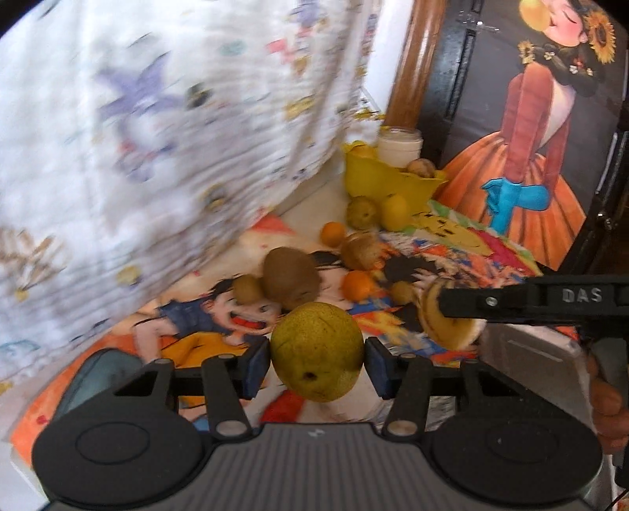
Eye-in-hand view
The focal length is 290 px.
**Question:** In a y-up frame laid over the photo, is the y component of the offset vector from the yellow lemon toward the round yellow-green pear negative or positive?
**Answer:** Negative

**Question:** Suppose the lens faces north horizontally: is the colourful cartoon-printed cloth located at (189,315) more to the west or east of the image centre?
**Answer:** West

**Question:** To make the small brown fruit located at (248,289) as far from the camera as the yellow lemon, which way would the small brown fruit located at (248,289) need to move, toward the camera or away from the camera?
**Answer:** Away from the camera

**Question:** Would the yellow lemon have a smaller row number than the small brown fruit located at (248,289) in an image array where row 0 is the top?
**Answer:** Yes

